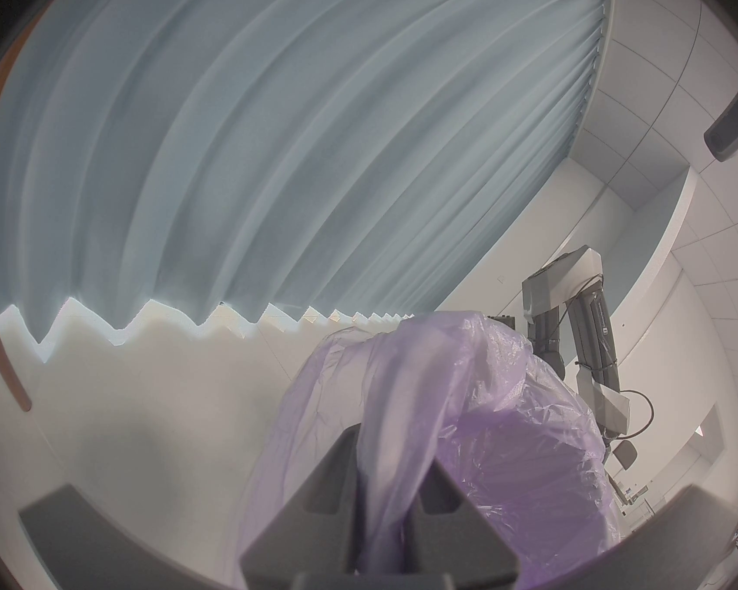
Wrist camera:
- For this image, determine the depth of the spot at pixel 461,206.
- about 44.0 in
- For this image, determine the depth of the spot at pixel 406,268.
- about 49.5 in
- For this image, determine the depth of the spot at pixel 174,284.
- about 17.4 in
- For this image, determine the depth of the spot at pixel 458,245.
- about 61.6 in
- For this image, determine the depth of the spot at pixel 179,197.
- about 13.4 in
